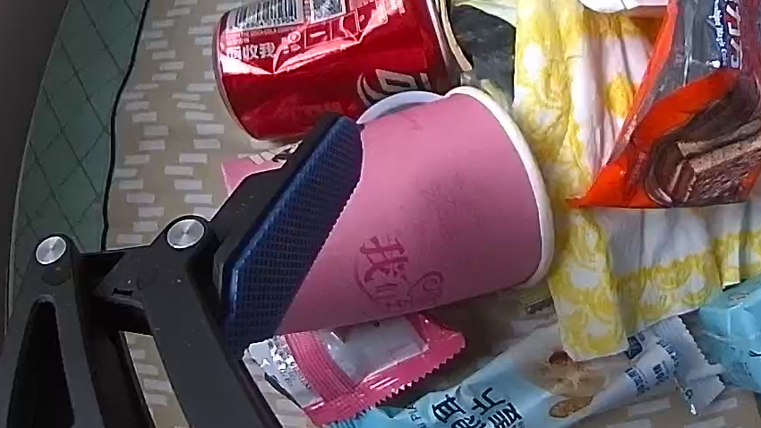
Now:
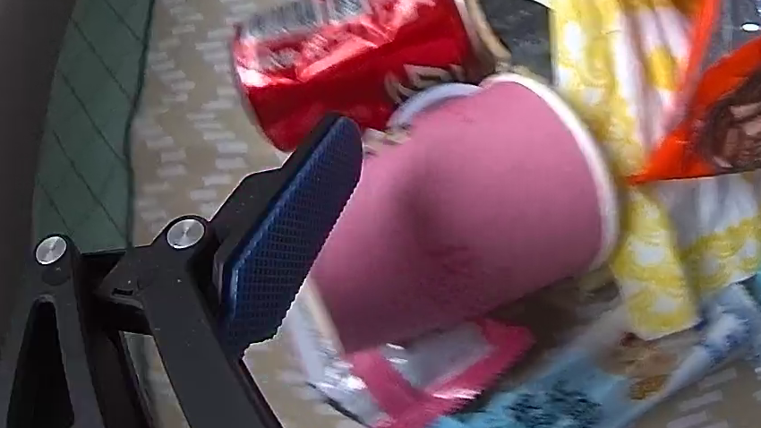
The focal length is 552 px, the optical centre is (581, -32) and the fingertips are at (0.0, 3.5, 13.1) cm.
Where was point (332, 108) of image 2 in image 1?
[305, 103]
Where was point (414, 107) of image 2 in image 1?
[378, 109]
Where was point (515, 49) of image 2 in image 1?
[481, 64]
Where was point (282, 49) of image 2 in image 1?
[261, 42]
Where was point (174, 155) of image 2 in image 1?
[156, 130]
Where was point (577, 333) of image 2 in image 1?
[509, 345]
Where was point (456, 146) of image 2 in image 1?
[401, 151]
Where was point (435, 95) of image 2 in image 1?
[399, 100]
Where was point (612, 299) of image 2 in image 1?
[548, 317]
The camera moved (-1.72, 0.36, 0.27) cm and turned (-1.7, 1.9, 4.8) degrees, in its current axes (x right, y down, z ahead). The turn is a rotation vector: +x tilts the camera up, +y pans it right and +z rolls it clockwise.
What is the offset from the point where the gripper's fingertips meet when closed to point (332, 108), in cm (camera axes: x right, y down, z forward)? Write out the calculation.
In image 1: (305, 103)
Lens distortion: too large to triangulate
Depth by eye ≈ 18.3 cm
Right of the camera ≈ -9.1 cm
Down from the camera ≈ 5.1 cm
Offset = (right, down, depth) − fingertips = (-9.1, 5.1, 18.3) − (0.0, 3.5, 13.1) = (-9.1, 1.6, 5.2) cm
Is that point where the fingertips would close? no
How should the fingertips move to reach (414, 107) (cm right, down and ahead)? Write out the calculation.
In image 1: (378, 109)
Lens distortion: too large to triangulate
Depth by eye ≈ 18.6 cm
Right of the camera ≈ -5.9 cm
Down from the camera ≈ 4.9 cm
Offset = (right, down, depth) − fingertips = (-5.9, 4.9, 18.6) − (0.0, 3.5, 13.1) = (-5.9, 1.4, 5.5) cm
Is that point where the fingertips would close? no
